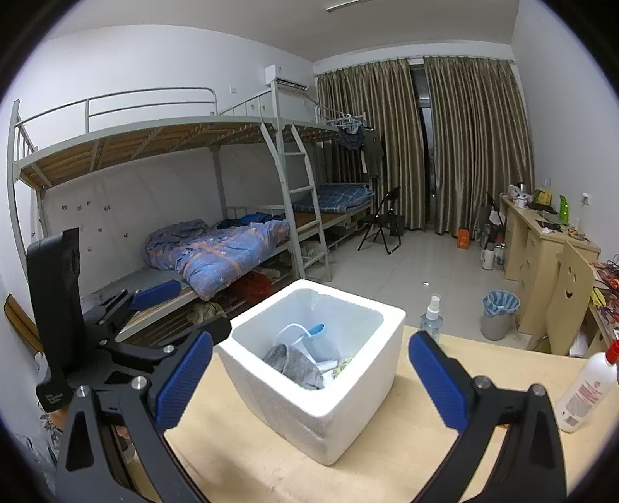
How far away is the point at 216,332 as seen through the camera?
14.3 centimetres

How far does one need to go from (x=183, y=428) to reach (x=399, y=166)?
11.937ft

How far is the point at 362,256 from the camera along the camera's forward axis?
8.767ft

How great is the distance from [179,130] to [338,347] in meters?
1.63

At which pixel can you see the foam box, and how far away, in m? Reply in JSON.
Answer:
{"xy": [310, 410], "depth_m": 0.166}

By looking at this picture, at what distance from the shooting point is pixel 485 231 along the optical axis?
7.601ft

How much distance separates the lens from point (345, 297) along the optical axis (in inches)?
12.46

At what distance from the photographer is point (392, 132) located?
294.3 centimetres

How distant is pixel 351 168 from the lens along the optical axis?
3580 millimetres

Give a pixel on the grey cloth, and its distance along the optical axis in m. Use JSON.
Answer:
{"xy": [298, 364], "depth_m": 0.319}

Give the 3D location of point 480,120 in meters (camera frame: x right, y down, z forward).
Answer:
(2.257, -1.901, 2.084)

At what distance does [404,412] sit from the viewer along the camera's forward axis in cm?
28.4

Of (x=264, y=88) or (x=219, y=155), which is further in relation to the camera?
(x=264, y=88)

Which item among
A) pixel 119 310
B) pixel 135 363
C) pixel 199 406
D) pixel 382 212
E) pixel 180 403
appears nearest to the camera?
pixel 180 403

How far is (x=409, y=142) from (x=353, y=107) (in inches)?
41.61

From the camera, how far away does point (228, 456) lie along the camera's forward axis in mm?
238

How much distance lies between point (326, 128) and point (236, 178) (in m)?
1.16

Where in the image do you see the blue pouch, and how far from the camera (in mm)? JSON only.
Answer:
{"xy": [310, 341], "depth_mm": 328}

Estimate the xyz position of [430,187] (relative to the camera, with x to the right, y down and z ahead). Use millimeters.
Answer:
(1822, -1153, 3119)

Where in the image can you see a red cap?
(613, 351)

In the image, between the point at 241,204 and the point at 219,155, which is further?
the point at 241,204

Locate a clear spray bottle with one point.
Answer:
(431, 319)
